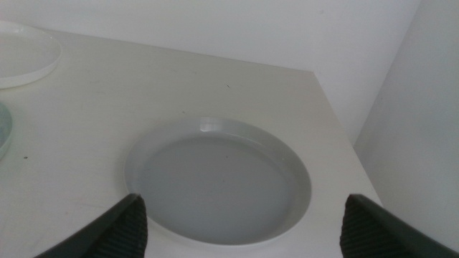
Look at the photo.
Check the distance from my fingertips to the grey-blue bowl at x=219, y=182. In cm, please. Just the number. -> 22.1
